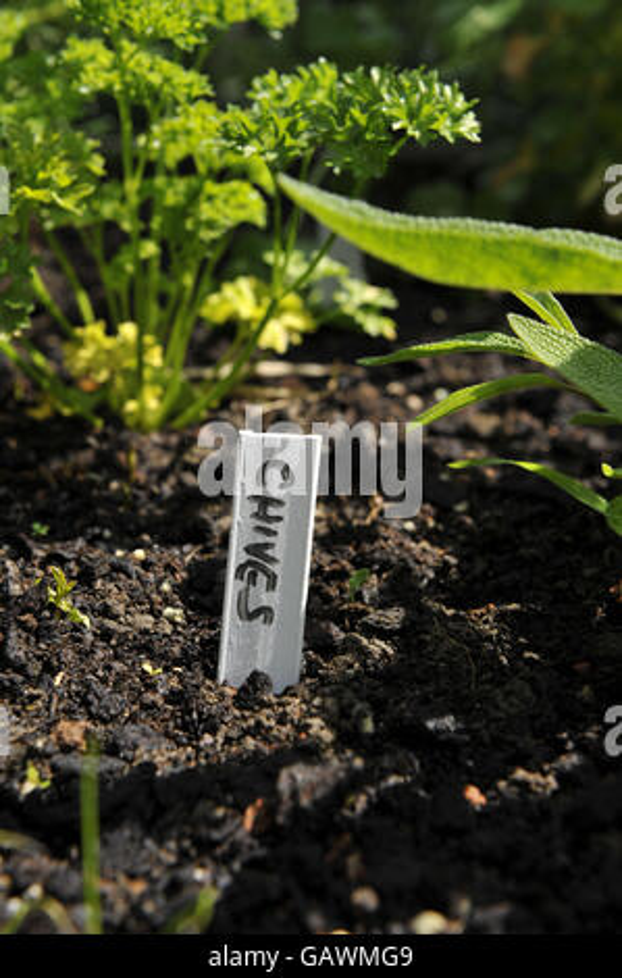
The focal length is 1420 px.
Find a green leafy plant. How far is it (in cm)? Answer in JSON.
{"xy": [63, 598], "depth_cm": 40.6}
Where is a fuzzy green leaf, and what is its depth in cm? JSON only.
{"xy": [454, 348], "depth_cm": 38.2}
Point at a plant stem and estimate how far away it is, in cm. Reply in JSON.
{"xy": [90, 839], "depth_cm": 33.4}
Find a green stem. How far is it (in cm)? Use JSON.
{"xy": [71, 279], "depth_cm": 50.3}
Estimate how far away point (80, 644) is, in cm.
39.6
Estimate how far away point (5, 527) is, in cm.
44.5
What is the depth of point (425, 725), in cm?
36.3
